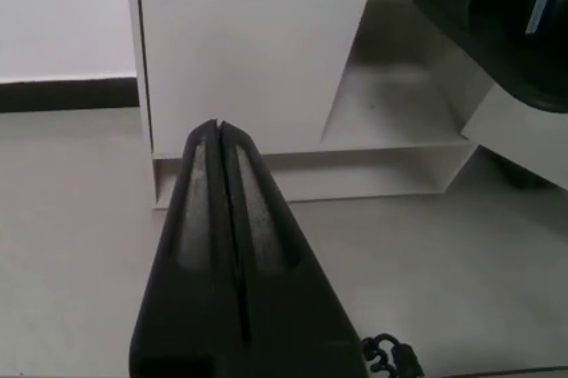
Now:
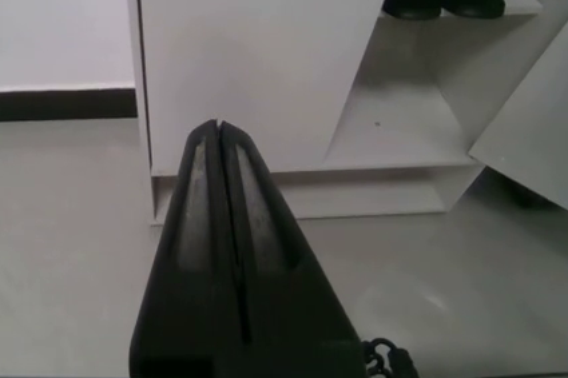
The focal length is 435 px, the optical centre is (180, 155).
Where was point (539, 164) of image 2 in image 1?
[528, 142]
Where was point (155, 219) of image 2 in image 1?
[158, 203]
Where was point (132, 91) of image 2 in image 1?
[134, 81]
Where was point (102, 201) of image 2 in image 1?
[105, 187]
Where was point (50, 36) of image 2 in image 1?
[52, 28]
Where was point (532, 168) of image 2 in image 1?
[522, 146]
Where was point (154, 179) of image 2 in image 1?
[156, 162]
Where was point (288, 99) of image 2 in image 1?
[283, 81]
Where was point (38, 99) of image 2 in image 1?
[41, 90]
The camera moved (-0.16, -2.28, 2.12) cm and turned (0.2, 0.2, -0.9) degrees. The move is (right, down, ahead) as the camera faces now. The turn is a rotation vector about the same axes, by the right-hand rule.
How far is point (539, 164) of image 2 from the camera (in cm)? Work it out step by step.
In image 1: (528, 142)
Lens distortion: too large to triangulate
Depth by eye ≈ 61.9 cm
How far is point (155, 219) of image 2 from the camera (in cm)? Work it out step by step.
In image 1: (158, 203)
Lens distortion: small
Without the rotation = (158, 203) rotated by (-0.2, -0.2, 0.9) degrees = (156, 204)
Parallax in y = 204 − 219 = -15 px
Pixels from centre = 204 − 155 = 49 px
Depth = (focal length × move down − pixels from centre × move ahead) / parallax = (435 × (-2.28) − 49 × 2.12) / (-15) = (-991.8 − 103.88) / (-15) = -1095.68 / (-15) = 73.0 cm
